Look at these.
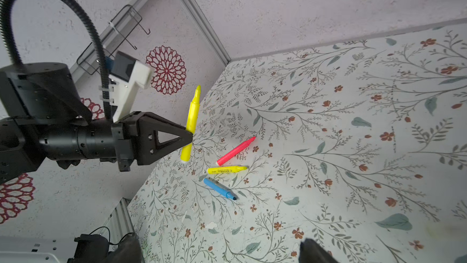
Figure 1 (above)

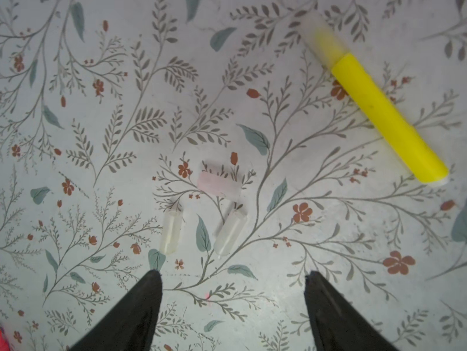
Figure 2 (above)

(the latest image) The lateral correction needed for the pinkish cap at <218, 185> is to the left.
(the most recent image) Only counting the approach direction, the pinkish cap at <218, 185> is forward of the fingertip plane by 7.9cm.
